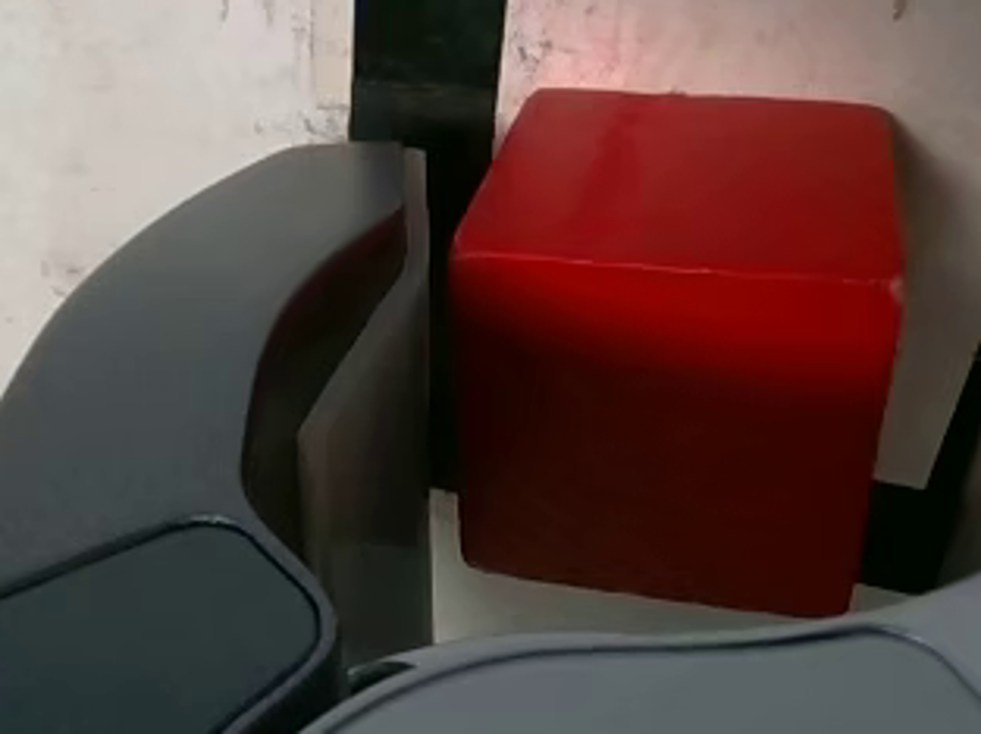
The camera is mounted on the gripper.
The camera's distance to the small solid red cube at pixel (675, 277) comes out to 4 in.
